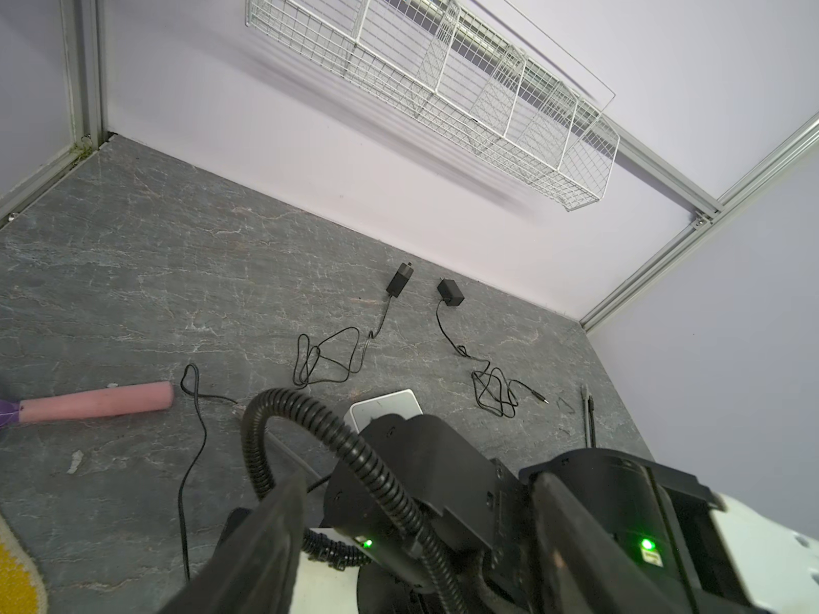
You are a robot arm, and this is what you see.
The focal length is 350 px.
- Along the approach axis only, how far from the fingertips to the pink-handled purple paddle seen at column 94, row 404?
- 0.174 metres.
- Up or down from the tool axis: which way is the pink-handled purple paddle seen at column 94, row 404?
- Down.
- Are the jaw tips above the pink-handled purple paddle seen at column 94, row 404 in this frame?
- No.
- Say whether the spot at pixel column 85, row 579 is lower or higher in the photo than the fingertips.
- Lower.
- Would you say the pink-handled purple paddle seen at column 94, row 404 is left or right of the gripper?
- Left.
